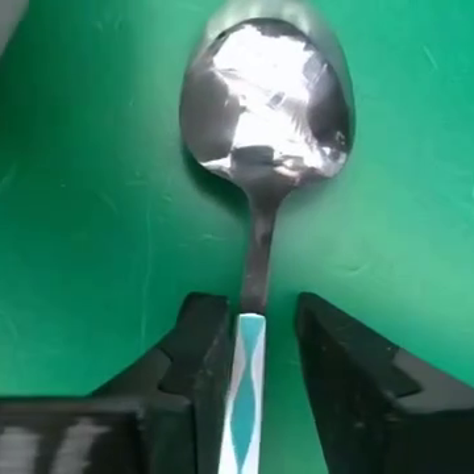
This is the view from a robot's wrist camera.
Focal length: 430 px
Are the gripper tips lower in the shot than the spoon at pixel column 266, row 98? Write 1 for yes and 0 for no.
1
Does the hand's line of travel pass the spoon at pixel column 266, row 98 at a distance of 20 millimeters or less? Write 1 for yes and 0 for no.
0
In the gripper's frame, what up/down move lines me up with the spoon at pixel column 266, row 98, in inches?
2.0 inches up
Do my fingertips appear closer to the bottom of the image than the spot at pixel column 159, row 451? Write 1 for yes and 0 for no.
0
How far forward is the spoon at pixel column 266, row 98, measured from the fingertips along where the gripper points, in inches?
0.2 inches
